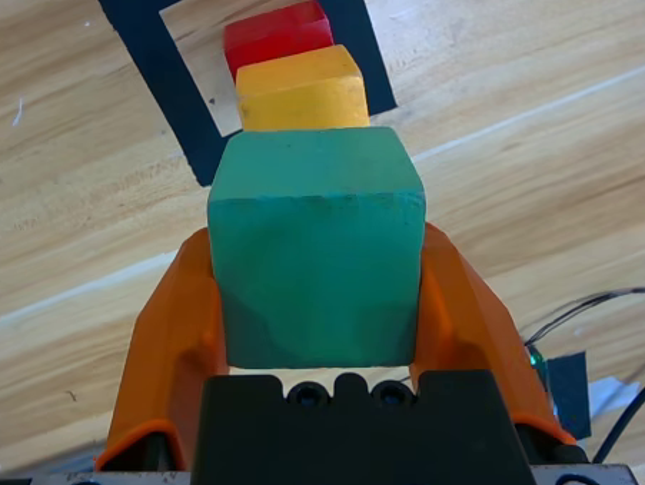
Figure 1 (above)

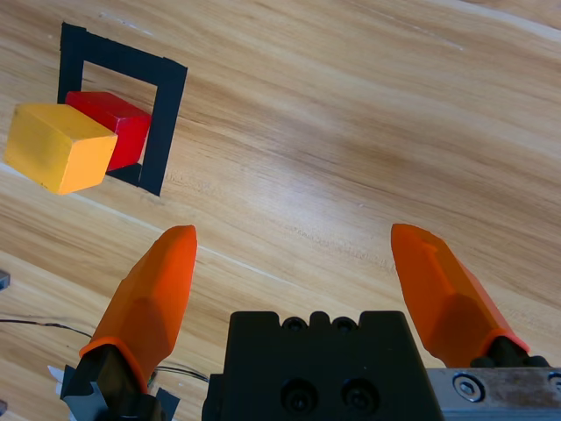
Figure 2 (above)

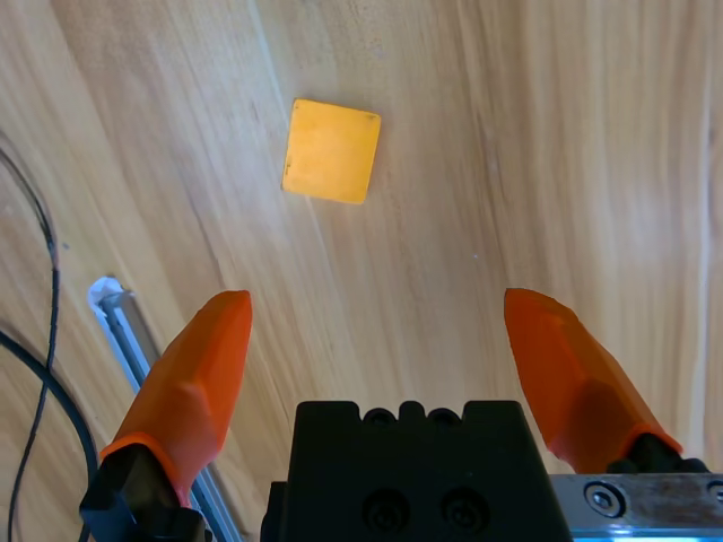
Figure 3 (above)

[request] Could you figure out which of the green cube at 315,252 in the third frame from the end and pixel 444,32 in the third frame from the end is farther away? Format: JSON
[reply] {"value": "pixel 444,32 in the third frame from the end"}
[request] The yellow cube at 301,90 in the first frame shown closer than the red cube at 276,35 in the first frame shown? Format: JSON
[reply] {"value": true}
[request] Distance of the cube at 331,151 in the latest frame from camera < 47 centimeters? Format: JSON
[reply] {"value": true}
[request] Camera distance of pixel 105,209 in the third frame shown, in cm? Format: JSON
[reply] {"value_cm": 23.7}
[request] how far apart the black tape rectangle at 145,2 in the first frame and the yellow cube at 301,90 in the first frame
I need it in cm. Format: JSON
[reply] {"value_cm": 10.0}
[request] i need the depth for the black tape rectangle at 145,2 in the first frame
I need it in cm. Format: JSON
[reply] {"value_cm": 22.5}
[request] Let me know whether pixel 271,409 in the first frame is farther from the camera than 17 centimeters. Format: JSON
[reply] {"value": false}
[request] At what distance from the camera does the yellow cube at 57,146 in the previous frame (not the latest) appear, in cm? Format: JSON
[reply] {"value_cm": 19.3}
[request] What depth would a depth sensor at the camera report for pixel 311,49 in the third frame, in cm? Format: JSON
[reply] {"value_cm": 21.5}
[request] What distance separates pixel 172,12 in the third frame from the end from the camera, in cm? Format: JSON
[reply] {"value_cm": 22.9}
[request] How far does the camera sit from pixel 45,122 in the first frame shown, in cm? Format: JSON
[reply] {"value_cm": 24.7}
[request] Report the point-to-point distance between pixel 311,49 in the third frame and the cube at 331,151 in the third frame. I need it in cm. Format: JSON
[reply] {"value_cm": 6.2}
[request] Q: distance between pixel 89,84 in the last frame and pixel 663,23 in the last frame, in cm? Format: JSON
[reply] {"value_cm": 28.6}
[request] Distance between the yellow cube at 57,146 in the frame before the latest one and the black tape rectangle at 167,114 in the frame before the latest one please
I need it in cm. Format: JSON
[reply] {"value_cm": 8.6}
